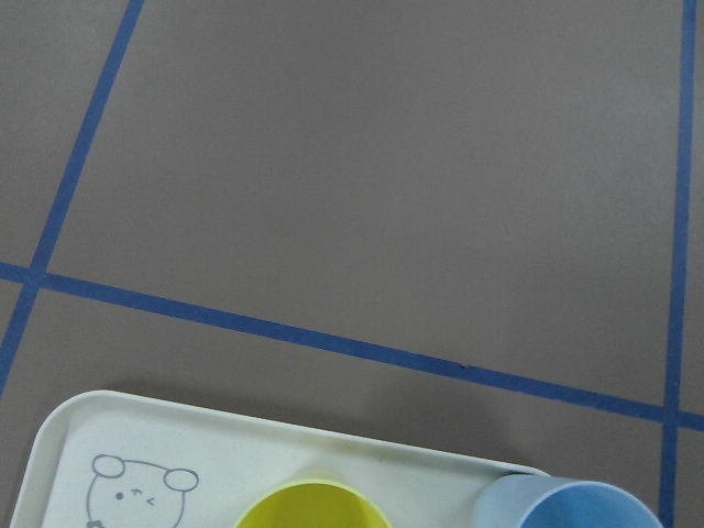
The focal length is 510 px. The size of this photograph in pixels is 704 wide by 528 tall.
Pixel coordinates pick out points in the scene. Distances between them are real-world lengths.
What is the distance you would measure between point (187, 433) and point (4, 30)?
0.298 metres

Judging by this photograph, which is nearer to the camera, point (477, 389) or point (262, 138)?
point (477, 389)

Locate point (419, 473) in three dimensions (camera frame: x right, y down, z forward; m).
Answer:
(0.039, 0.119, 0.295)

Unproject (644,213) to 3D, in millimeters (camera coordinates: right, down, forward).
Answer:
(198, -36, 347)

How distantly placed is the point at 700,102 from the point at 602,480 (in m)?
0.276

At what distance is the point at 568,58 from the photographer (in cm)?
37.2

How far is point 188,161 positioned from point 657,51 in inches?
13.75

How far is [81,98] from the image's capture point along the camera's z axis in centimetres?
33.7

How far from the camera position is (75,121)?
1.094ft

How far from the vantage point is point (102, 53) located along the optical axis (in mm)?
346

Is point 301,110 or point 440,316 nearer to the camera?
point 440,316

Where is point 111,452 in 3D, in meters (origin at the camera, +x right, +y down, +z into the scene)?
(-0.136, 0.105, 0.287)

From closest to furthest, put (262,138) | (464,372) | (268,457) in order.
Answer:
1. (268,457)
2. (464,372)
3. (262,138)

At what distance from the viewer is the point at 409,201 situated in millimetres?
337

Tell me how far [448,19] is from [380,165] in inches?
5.02

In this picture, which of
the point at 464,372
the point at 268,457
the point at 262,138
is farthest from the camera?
the point at 262,138

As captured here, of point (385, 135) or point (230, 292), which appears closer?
point (230, 292)

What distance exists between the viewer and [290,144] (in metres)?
0.341

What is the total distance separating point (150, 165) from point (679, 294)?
356 mm

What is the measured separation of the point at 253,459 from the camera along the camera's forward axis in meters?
0.292

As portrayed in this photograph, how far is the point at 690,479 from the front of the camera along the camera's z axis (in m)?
0.309

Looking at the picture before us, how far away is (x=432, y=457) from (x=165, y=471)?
0.152 meters

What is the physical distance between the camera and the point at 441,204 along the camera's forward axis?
338 mm
